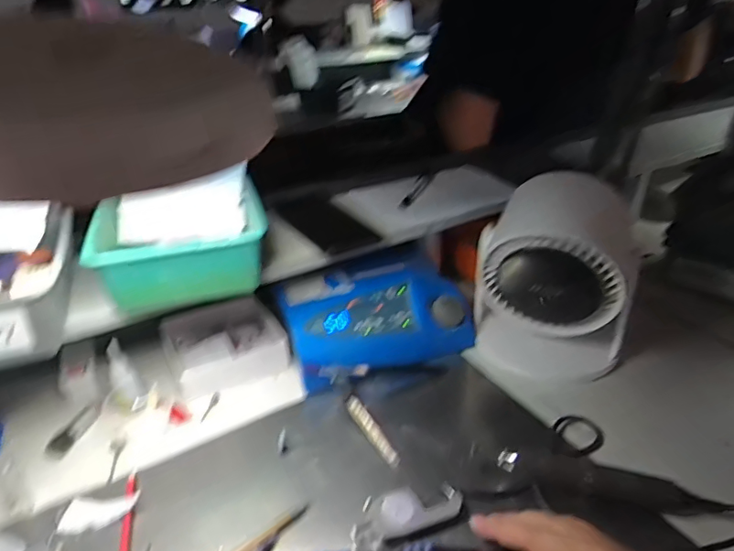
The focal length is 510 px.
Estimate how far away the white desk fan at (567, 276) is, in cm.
61.0
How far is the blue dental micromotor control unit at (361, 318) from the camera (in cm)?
62.9
